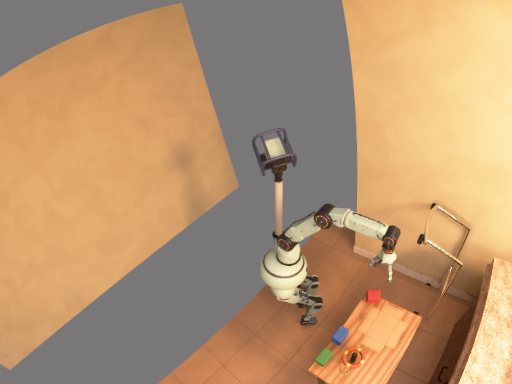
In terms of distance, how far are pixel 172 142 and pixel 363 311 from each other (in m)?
2.761

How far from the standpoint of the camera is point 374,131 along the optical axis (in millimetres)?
1688

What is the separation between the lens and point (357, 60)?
1456mm

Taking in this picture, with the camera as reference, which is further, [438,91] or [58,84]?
[58,84]

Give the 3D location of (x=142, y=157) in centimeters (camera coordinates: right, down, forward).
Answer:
(-134.6, -40.9, 282.7)

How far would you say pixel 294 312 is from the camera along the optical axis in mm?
2215

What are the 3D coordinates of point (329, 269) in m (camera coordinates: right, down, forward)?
(0.762, 0.803, 2.507)

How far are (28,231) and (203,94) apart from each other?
272.6cm

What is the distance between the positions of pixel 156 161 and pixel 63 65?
1607 mm

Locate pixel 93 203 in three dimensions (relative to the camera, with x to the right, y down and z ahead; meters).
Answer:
(-1.851, 0.131, 2.523)

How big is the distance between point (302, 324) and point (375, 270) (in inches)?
36.69

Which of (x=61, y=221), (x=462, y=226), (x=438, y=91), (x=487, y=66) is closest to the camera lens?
(x=487, y=66)

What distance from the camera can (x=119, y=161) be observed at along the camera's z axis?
2.632 meters

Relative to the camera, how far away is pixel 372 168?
6.180 ft

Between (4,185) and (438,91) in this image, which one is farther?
(4,185)

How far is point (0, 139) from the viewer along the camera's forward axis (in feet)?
5.160

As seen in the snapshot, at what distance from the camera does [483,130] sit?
107.4 cm

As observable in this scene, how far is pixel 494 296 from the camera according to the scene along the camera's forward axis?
0.955 metres

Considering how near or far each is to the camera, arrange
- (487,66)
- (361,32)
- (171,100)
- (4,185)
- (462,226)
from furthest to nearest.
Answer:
(171,100), (4,185), (462,226), (361,32), (487,66)

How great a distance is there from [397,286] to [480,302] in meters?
1.110

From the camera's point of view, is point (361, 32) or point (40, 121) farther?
point (40, 121)

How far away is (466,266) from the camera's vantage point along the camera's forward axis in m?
1.601

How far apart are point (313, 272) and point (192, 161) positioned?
6.820 feet
